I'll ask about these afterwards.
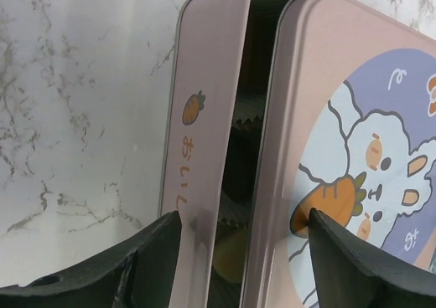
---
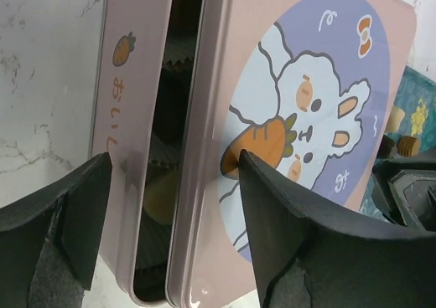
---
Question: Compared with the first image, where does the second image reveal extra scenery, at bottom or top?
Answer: bottom

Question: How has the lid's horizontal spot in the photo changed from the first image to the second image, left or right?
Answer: left

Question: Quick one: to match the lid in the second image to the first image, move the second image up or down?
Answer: down

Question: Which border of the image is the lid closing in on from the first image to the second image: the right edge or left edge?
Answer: left edge

